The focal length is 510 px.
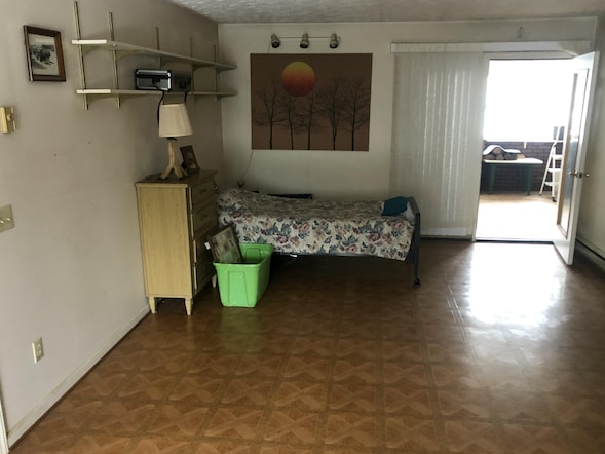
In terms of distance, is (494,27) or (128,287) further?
(494,27)

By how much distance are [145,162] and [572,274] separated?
390 centimetres

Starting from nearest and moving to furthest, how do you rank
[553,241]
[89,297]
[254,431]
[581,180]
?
1. [254,431]
2. [89,297]
3. [581,180]
4. [553,241]

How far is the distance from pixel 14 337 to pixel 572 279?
4.37 meters

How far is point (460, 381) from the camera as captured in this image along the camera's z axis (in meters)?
2.95

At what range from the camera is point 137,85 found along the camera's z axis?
3.65 meters

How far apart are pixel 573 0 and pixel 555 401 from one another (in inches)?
130

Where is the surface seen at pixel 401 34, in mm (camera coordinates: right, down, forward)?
(1059, -2067, 5477)

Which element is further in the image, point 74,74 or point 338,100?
point 338,100

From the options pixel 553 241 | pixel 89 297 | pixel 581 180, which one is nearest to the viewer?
pixel 89 297

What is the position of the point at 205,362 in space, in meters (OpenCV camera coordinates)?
(-0.60, 0.84, 3.22)

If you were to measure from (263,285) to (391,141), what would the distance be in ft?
8.09

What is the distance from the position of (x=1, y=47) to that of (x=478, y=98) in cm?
457

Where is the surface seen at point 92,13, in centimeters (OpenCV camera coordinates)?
(-126, -128, 310)

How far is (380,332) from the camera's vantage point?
3607mm

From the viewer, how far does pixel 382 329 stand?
12.0 ft

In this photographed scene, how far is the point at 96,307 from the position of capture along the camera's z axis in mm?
3196

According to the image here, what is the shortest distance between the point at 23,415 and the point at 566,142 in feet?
17.6

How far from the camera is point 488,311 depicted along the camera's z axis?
3.91m

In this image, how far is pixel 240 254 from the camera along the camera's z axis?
14.4 feet

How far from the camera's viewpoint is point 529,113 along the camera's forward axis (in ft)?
30.1

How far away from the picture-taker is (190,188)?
12.1ft

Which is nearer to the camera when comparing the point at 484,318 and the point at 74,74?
the point at 74,74
